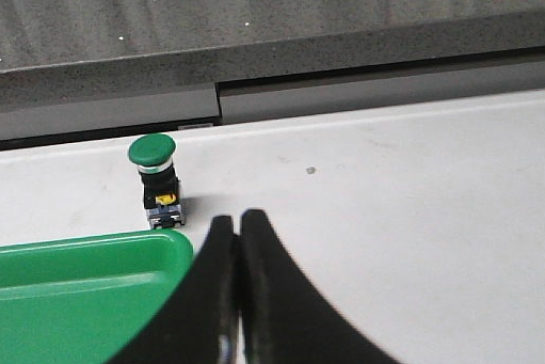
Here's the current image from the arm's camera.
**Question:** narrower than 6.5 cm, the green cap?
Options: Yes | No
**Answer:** Yes

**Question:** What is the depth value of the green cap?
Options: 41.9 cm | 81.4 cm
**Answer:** 41.9 cm

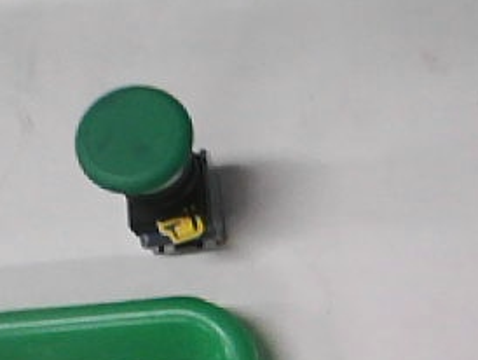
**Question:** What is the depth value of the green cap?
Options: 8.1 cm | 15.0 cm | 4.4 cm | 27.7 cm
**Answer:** 27.7 cm

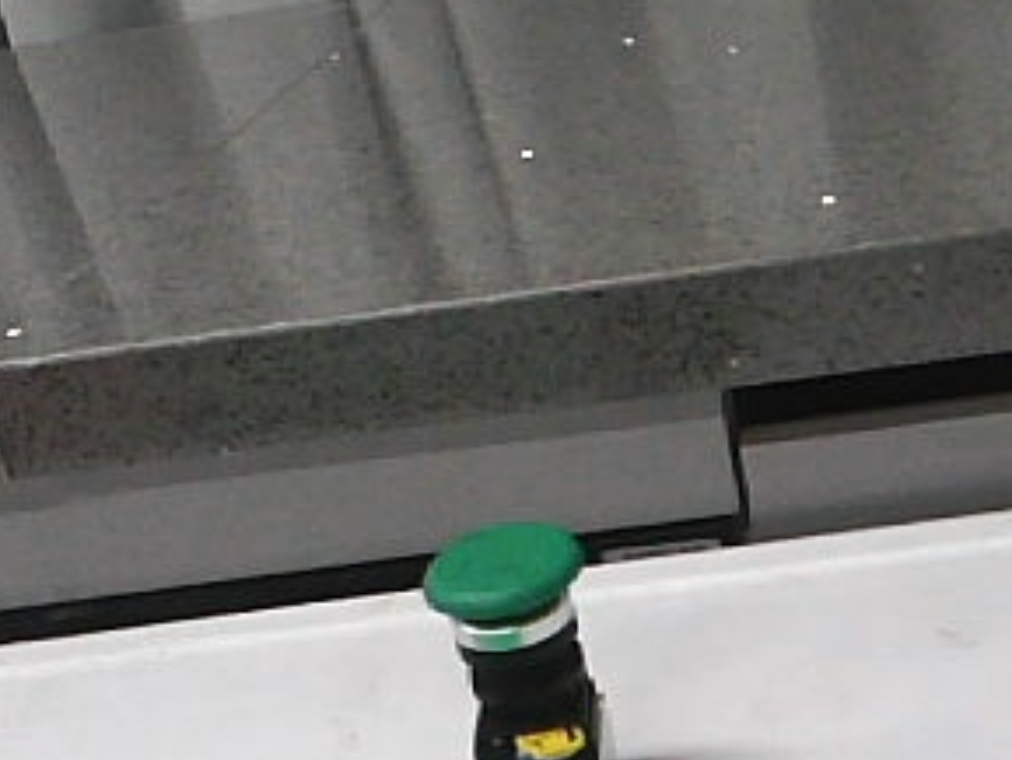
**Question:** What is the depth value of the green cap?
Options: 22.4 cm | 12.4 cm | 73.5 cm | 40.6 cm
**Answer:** 40.6 cm

